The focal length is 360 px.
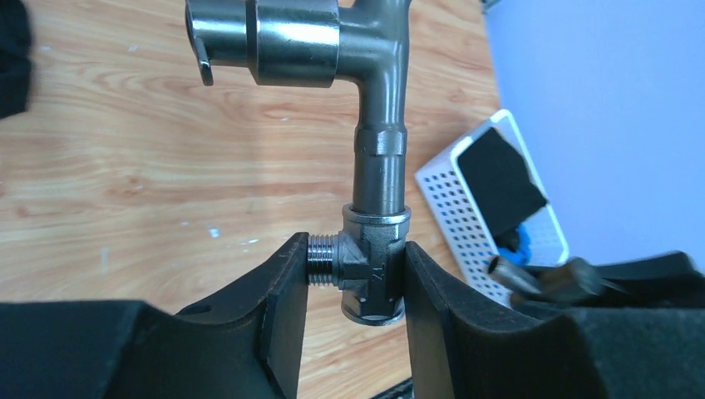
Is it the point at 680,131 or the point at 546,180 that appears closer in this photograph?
the point at 680,131

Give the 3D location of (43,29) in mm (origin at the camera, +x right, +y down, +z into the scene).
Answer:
(-266, -147, 300)

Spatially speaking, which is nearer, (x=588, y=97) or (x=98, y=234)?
(x=98, y=234)

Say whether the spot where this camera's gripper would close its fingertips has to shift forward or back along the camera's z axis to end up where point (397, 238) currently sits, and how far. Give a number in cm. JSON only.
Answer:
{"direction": "back", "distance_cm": 2.3}

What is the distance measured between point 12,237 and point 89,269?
5.4cm

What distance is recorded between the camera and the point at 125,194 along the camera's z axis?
1.041 feet

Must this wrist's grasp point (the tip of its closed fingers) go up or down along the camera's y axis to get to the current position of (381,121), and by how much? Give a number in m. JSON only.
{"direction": "up", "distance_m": 0.045}

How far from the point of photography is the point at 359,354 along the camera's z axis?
0.442 meters

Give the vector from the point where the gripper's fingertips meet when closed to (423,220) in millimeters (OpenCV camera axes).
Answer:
(100, 8, 404)

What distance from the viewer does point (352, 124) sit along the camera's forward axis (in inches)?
19.52

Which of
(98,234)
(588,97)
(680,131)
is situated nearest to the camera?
(98,234)

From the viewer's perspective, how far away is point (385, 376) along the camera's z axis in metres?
0.461

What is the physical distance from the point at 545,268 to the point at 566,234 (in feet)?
1.834

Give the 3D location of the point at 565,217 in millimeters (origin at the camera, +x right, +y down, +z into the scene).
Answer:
(438, 30, 755)

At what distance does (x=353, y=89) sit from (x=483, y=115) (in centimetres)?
33.1

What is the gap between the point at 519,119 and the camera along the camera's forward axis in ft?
2.688

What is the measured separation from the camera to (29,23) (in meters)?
0.288

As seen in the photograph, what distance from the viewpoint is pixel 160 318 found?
0.040 m

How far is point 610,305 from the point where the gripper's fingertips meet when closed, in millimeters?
239

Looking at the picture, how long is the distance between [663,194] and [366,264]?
28.86 inches

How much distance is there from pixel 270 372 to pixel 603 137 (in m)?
0.803

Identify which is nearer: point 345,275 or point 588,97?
point 345,275

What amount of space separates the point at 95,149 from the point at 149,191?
0.180 feet

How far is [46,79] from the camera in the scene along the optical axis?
0.971 feet

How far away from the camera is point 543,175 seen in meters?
0.784

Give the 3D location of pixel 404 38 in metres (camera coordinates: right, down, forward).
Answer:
(0.014, -0.050, 0.109)

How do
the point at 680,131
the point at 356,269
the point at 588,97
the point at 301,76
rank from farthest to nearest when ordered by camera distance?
the point at 588,97
the point at 680,131
the point at 356,269
the point at 301,76
